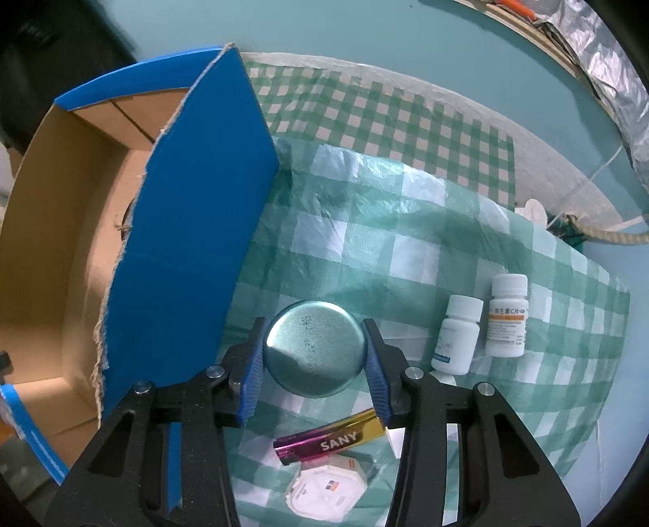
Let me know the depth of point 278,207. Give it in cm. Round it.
17 centimetres
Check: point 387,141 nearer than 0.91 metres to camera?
yep
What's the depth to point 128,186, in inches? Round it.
7 inches
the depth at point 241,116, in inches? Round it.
4 inches
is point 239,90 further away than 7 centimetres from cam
yep
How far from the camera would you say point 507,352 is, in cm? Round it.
12 centimetres
